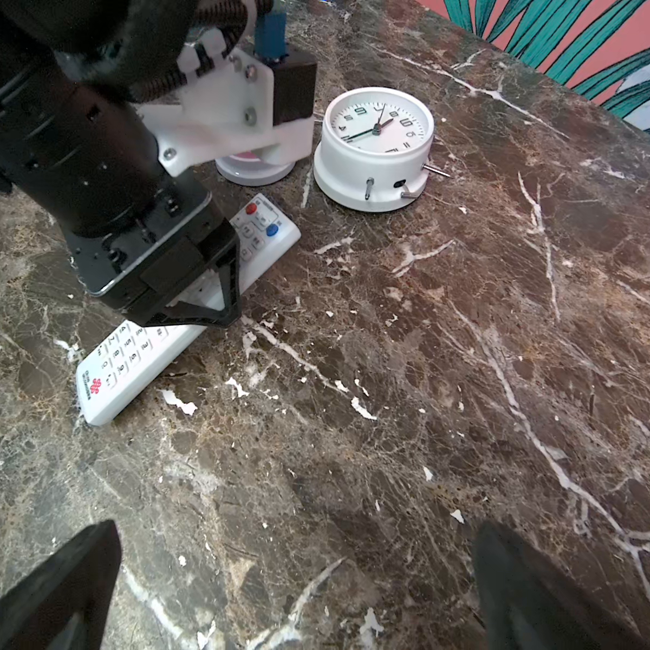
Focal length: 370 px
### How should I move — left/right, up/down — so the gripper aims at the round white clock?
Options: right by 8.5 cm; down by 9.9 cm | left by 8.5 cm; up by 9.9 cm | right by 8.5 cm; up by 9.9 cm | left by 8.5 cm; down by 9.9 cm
right by 8.5 cm; up by 9.9 cm

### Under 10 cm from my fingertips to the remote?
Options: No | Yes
No

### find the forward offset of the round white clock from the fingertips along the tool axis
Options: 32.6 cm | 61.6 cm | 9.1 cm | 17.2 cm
32.6 cm

